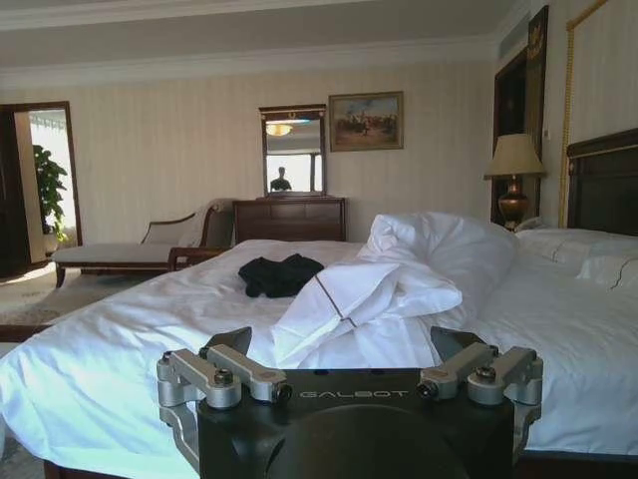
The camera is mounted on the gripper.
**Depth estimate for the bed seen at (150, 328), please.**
~88 cm

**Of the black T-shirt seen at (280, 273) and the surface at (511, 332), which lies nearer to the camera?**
the surface at (511, 332)

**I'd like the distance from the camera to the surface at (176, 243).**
~423 cm

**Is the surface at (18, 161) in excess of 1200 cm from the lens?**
no

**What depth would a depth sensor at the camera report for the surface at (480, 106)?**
~404 cm

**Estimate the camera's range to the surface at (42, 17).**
~341 cm

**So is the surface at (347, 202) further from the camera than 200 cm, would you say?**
yes

